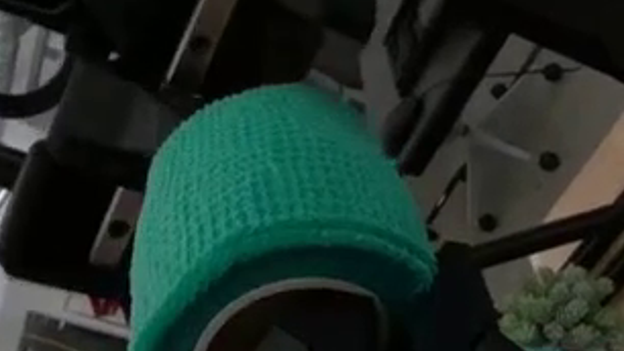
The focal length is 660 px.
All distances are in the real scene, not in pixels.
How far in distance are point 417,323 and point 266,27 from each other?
11.6cm

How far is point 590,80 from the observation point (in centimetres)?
214.0

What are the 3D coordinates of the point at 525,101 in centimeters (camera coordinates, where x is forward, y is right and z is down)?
(248.3, 80.4, -28.2)

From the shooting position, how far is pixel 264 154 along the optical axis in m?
0.100

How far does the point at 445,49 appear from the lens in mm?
1073

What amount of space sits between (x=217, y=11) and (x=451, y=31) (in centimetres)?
94.6

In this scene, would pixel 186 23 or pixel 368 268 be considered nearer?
pixel 368 268

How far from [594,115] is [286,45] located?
6.842 ft

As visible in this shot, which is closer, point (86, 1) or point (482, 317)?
point (482, 317)

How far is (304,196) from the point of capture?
0.090 m

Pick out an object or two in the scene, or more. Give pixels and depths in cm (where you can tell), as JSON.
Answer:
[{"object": "core", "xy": [264, 323]}, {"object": "roll", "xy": [264, 196], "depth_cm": 9.1}]

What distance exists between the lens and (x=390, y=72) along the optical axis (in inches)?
49.98

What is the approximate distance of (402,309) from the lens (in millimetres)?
85

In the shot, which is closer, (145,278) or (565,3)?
(145,278)

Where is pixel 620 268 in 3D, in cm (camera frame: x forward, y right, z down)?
(71.2, 33.4, 10.0)

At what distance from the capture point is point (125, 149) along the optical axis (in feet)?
0.542

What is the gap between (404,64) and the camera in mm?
1161
